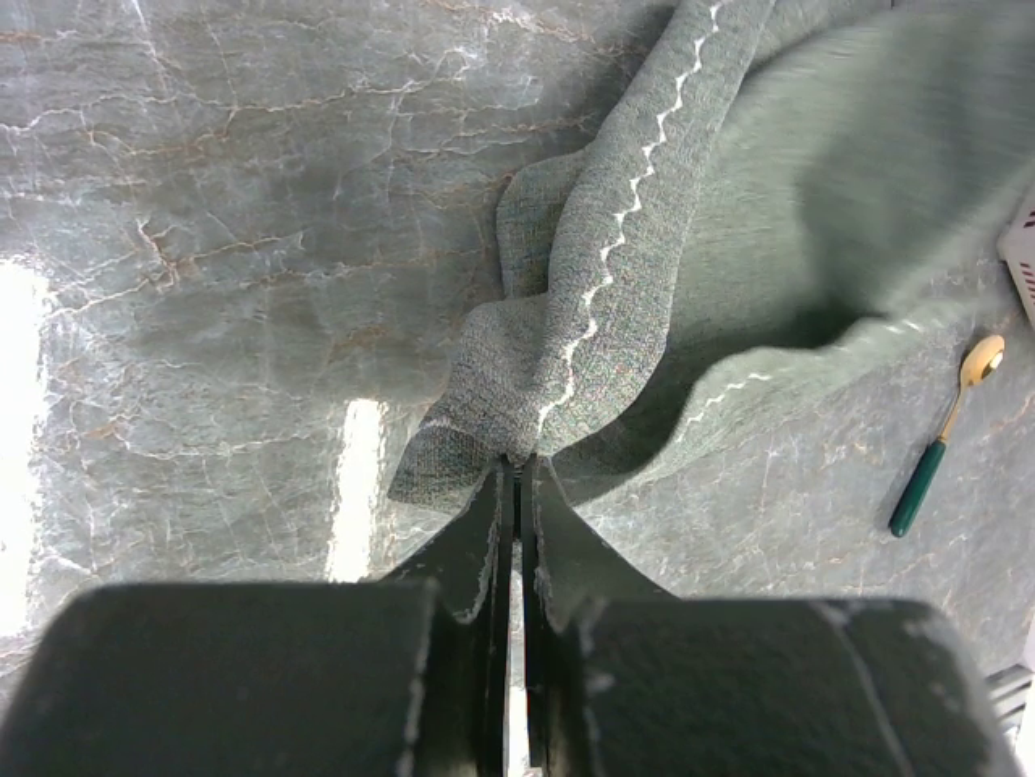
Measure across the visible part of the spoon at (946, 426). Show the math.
Physical span ≈ 17.9 cm
Edges: (889, 530), (996, 336)
Apparent span = √((996 - 889)² + (530 - 336)²) = 222 px
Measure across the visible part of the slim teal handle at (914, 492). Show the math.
Physical span ≈ 8.4 cm
Edges: (894, 533), (941, 441)
Apparent span = √((941 - 894)² + (533 - 441)²) = 103 px
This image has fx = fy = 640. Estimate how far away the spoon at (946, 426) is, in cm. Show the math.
Depth = focal length · physical span / apparent span = 640 · 17.9 / 222 = 51.6 cm
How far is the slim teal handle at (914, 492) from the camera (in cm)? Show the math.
Depth = focal length · physical span / apparent span = 640 · 8.4 / 103 = 52.2 cm
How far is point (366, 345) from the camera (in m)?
0.24
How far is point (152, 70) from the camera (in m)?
0.19
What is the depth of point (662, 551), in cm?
36.0
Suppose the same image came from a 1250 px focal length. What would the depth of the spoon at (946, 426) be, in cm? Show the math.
Depth = focal length · physical span / apparent span = 1250 · 17.9 / 222 = 100.8 cm
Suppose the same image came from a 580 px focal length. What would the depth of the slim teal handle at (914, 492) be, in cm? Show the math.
Depth = focal length · physical span / apparent span = 580 · 8.4 / 103 = 47.3 cm
